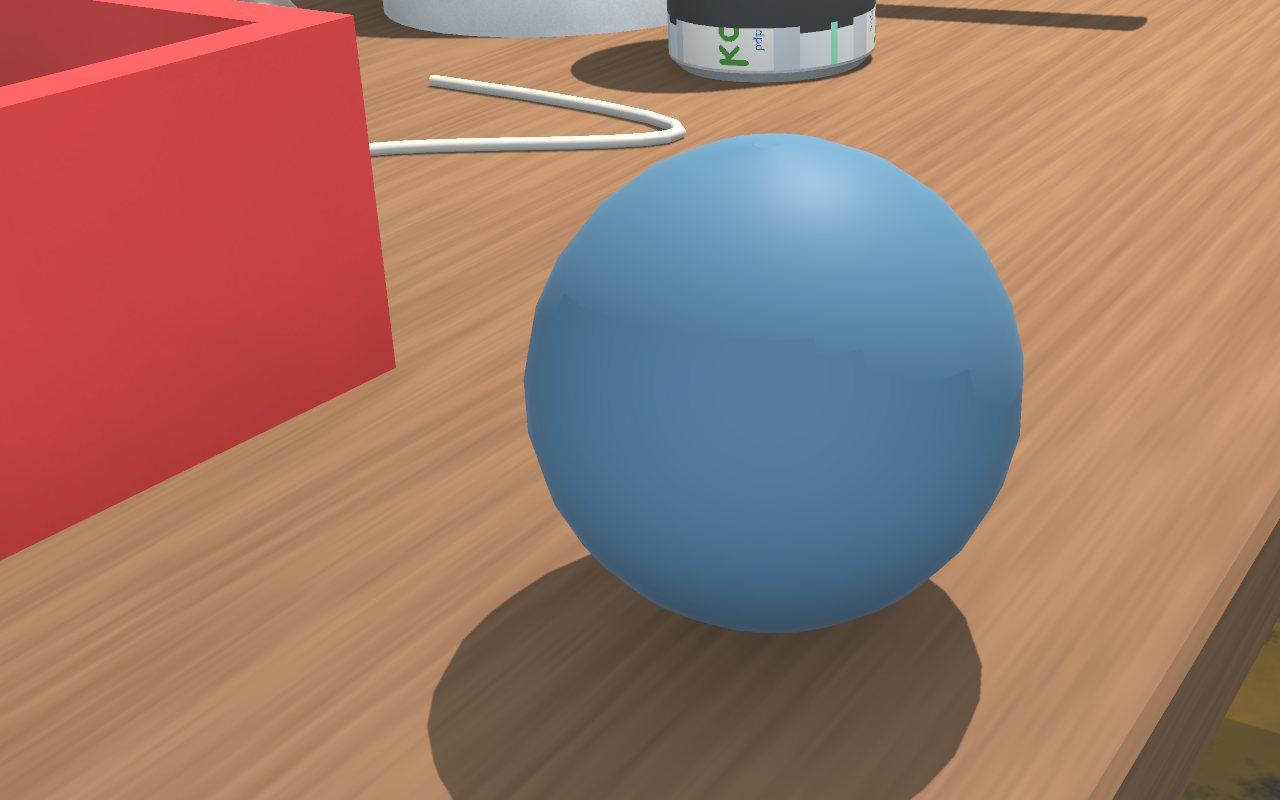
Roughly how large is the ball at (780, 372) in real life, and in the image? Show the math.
Actual size ≈ 6.9 cm
Edge pixels: (633, 588), (914, 178)
Size in the image = √((914 − 633)² + (588 − 178)²) = 497 px
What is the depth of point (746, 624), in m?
0.228
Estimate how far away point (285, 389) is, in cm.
32.2
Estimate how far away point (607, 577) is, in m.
0.264
